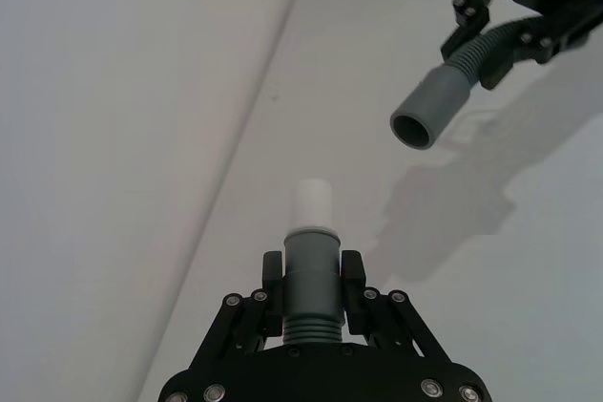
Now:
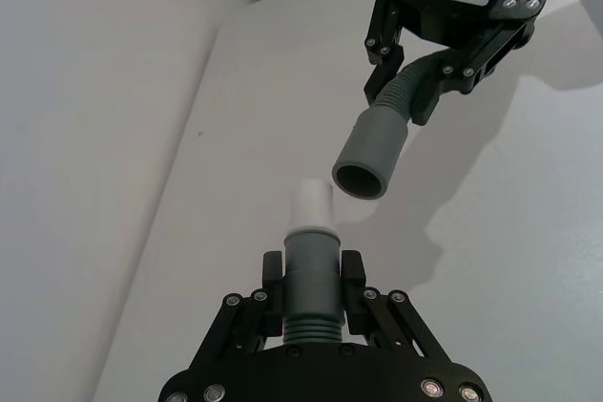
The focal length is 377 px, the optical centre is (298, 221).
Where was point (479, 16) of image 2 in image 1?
moved
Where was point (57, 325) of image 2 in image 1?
[144, 276]
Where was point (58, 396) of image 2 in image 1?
[138, 344]
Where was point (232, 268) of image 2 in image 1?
hidden
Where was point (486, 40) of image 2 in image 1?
moved
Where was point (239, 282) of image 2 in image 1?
hidden
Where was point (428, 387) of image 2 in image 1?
on the gripper
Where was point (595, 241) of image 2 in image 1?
out of view
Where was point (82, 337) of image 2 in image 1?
[164, 291]
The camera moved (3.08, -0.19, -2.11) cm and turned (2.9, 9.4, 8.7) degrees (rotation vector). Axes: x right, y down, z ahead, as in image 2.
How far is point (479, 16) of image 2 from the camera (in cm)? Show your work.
Same point in image 1: it moved, so can't triangulate
Estimated depth ≈ 17.4 cm
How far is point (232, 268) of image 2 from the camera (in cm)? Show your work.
Same point in image 1: hidden, so can't triangulate
Estimated depth ≈ 34.3 cm
